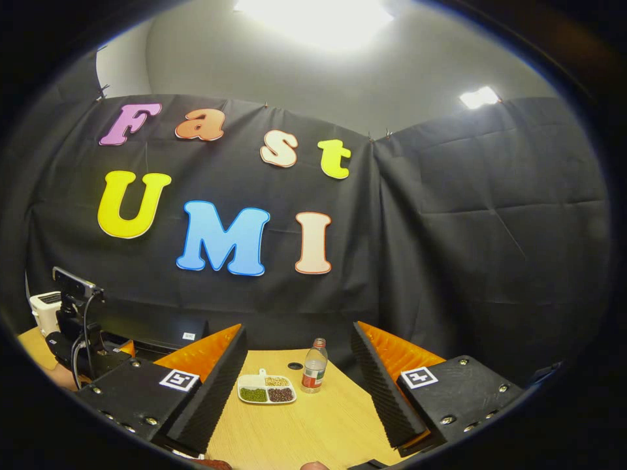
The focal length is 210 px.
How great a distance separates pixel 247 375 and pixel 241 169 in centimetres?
83.8

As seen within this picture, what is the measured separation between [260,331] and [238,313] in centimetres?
11.9

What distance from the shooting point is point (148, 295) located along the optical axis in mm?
549

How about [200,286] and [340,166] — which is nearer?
[200,286]

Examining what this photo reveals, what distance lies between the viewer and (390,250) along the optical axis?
88.8 centimetres

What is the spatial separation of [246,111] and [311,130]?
35.6cm

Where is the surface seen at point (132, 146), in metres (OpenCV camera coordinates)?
(-0.763, -0.446, 0.569)

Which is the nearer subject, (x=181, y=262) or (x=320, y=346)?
(x=320, y=346)

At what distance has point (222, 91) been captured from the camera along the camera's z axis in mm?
904

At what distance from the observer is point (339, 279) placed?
863 mm

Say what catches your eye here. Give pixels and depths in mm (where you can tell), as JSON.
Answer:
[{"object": "bottle", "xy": [313, 373], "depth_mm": 422}, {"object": "table", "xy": [321, 424]}, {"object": "oven", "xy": [164, 329], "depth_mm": 370}]

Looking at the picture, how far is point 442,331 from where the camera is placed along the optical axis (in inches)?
23.83

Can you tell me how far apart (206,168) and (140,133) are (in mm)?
425

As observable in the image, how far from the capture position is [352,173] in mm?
1030

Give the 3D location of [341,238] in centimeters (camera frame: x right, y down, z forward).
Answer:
(12.3, 1.7, 90.1)

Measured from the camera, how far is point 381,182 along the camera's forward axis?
3.480 feet

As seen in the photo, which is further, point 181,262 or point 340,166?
point 340,166

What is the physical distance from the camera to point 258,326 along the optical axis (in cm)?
69.3
